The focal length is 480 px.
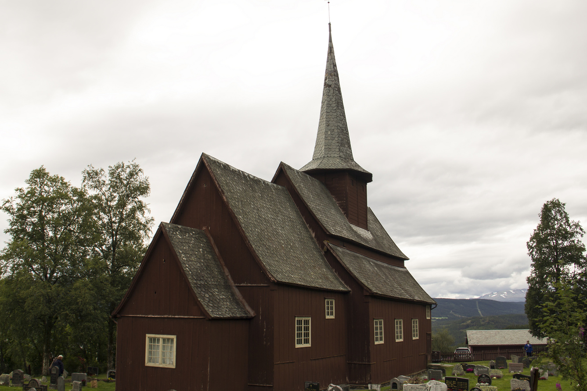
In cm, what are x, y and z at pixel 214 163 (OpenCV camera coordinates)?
(-328, -131, 1969)

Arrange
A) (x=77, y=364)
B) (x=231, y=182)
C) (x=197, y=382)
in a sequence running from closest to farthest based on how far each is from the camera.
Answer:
(x=197, y=382) → (x=231, y=182) → (x=77, y=364)

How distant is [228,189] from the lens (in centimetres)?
1931

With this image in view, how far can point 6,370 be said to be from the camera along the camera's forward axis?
33850 millimetres

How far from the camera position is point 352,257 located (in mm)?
24628

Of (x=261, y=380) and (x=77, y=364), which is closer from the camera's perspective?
(x=261, y=380)

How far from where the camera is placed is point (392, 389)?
2034cm

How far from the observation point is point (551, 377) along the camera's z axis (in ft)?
77.1

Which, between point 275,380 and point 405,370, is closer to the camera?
point 275,380

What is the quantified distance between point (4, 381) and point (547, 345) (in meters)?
25.3

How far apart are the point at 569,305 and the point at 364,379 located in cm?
1152

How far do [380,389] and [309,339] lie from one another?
16.1ft

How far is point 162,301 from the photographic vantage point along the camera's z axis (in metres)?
16.4

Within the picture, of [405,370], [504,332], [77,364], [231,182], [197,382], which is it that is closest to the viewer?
[197,382]

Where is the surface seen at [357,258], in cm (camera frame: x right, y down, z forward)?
(334, 331, 2535)

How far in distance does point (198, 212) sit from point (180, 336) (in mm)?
5403

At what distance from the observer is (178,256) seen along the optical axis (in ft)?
53.8

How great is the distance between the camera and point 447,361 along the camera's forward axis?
41.5 metres

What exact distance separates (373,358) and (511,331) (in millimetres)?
46771

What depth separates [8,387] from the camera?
23.7m

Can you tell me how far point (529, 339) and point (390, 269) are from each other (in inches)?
1480

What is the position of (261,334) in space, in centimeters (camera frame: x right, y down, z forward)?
(-114, 499, 1718)

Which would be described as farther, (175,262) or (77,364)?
(77,364)
